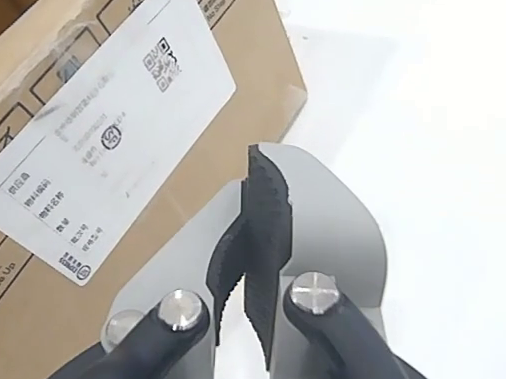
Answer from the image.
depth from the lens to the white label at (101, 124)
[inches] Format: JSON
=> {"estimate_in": 7.7}
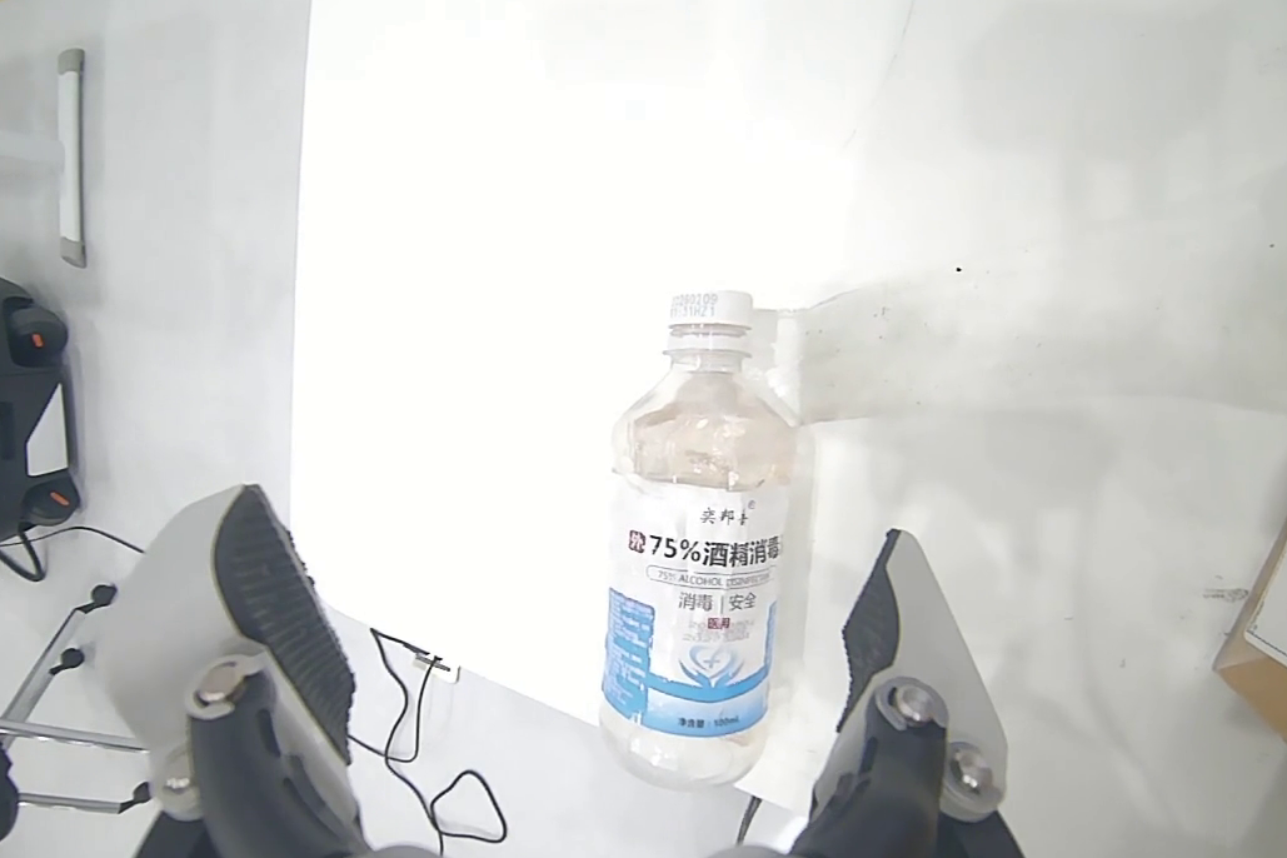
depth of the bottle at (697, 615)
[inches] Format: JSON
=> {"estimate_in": 8.1}
